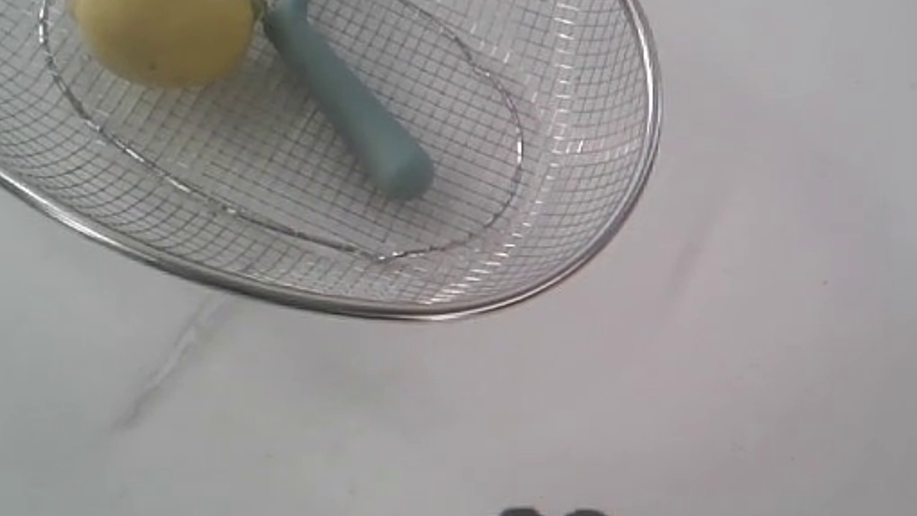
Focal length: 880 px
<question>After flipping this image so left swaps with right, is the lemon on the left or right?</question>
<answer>right</answer>
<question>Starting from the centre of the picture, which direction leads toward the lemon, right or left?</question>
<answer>left</answer>
